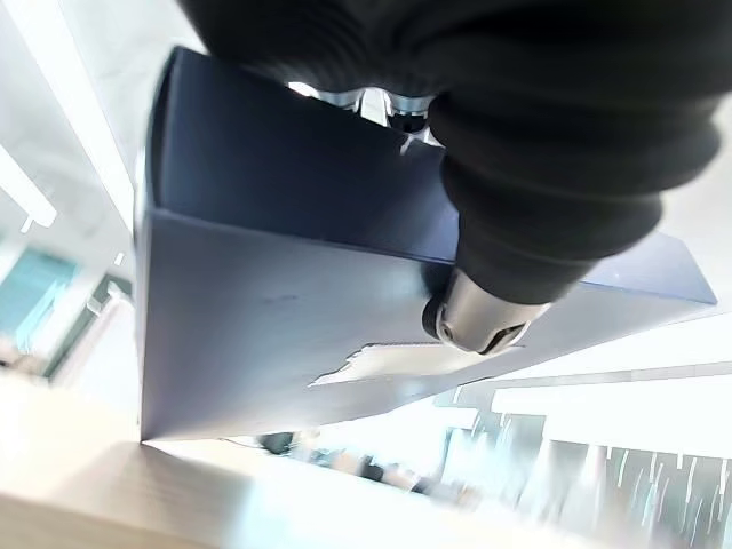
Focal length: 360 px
### How far back from the lens is the surface at column 351, row 159 (centimeters)? Leave out the unit.
9

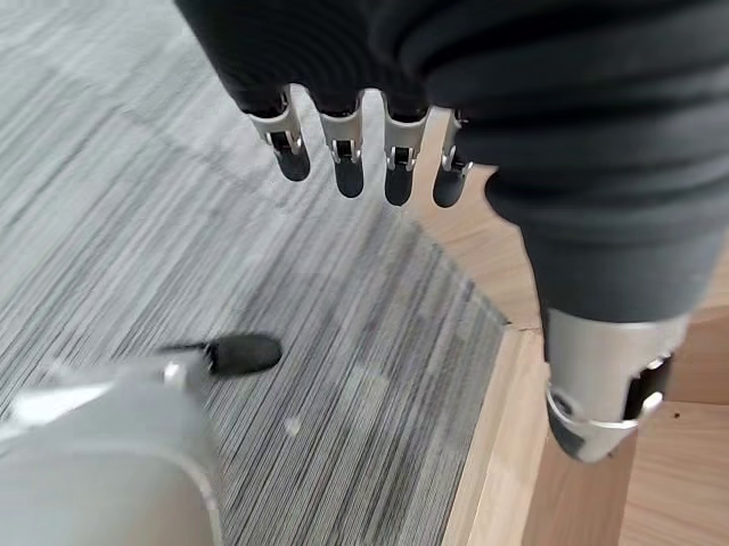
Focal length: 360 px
### How far back from the lens is the surface at column 452, row 215 (centimeters)? Leave out the unit.
64

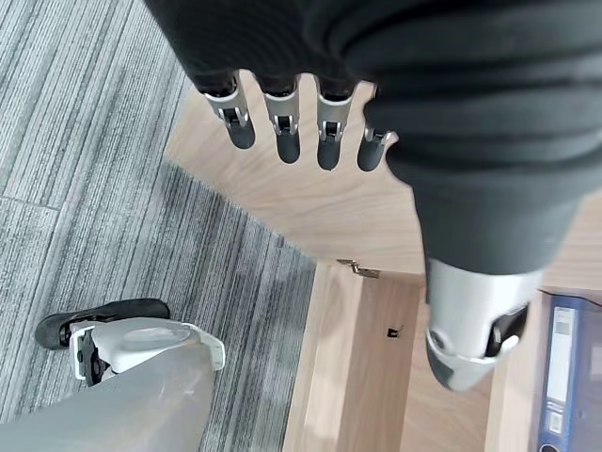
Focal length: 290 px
### How far back from the lens is the surface at column 420, row 273 (centimeters)? Leave out the unit.
50

